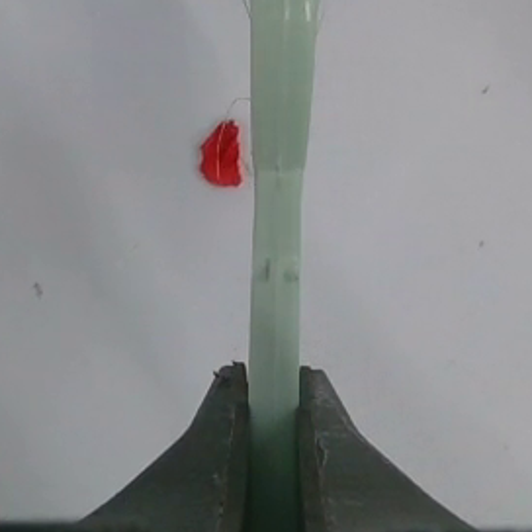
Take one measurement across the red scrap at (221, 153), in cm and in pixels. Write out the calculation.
Physical size ≈ 3.3 cm
Edges: (221, 122), (221, 186)
Size in the image = 186 − 122 = 64 px
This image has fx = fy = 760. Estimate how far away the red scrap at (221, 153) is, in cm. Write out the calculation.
Depth = focal length × physical size ÷ size in the image = 760 × 3.3 ÷ 64 = 39.2 cm
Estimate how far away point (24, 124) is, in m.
0.421
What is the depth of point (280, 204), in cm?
11.9
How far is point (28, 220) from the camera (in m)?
0.426
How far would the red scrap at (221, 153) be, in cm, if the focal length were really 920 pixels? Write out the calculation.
Depth = focal length × physical size ÷ size in the image = 920 × 3.3 ÷ 64 = 47.4 cm
